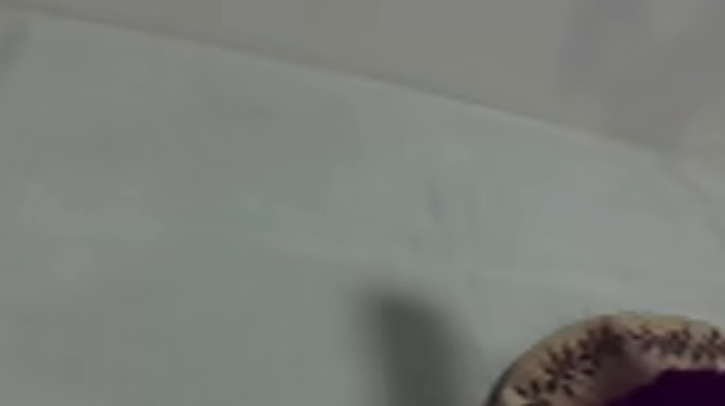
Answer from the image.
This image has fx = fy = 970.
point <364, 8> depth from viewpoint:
68.5 cm
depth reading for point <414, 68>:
71.5 cm
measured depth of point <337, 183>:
56.7 cm
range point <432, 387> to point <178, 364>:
11.9 cm
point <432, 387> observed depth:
44.1 cm
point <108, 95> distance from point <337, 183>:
15.0 cm
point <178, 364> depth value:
40.0 cm
